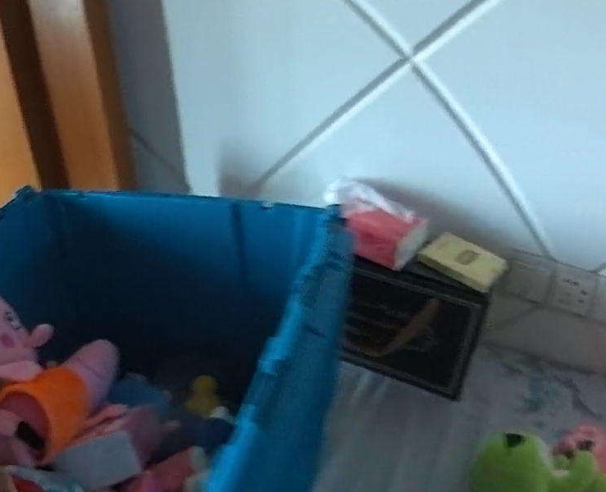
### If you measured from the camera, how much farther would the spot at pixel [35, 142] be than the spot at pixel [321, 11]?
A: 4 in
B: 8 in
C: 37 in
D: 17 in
A

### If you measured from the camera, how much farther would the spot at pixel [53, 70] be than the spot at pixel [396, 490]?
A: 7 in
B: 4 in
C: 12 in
B

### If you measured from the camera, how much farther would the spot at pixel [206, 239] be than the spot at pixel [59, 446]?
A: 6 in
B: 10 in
A

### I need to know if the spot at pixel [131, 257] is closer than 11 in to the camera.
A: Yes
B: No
B

